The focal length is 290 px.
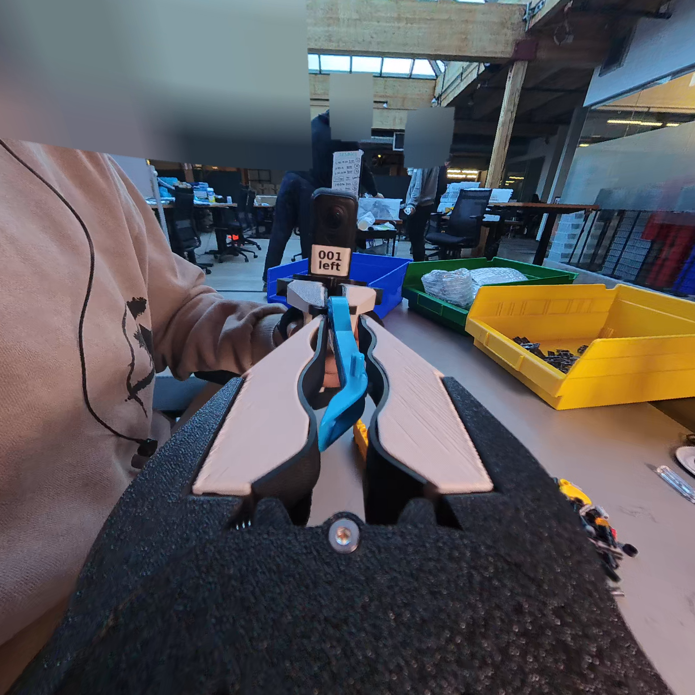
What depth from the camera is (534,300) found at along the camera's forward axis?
0.506 m

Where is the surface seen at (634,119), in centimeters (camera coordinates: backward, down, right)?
(-415.8, -324.4, 409.1)

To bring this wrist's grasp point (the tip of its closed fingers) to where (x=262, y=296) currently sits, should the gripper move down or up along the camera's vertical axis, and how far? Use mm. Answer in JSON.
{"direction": "up", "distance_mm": 515}

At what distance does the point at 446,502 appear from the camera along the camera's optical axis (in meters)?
0.062

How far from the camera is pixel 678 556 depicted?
0.209 m

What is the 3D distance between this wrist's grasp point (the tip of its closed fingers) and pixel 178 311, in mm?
301

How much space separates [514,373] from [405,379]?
395 mm

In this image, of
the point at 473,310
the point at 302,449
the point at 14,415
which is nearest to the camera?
the point at 302,449

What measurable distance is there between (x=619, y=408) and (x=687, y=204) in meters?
5.120

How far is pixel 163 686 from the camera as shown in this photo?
37 mm

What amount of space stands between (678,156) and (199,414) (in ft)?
18.978

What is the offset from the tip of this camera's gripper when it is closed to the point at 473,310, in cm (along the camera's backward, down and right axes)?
(-34.1, -4.8, 21.3)

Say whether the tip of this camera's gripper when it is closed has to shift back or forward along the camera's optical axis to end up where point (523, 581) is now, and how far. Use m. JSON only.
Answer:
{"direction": "back", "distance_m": 0.107}

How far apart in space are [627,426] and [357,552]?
1.405 feet

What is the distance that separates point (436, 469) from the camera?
67 millimetres

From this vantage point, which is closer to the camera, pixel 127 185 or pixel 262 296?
pixel 127 185

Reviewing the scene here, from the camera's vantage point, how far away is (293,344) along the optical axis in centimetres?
11.1

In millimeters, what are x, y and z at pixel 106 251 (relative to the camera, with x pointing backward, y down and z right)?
(-235, -77, -194)

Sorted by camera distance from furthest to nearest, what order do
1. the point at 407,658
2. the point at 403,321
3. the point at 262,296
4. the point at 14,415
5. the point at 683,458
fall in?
the point at 262,296
the point at 403,321
the point at 683,458
the point at 14,415
the point at 407,658

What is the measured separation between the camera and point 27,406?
147 mm

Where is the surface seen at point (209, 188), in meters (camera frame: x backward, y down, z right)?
(-4.590, -2.499, -2.180)

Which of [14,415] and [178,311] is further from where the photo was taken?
[178,311]

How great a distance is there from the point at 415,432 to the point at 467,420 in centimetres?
1.6

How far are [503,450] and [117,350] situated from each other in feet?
0.828

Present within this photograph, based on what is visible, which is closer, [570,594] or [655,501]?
[570,594]

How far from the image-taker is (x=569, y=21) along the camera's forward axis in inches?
158.44

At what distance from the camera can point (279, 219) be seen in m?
2.064
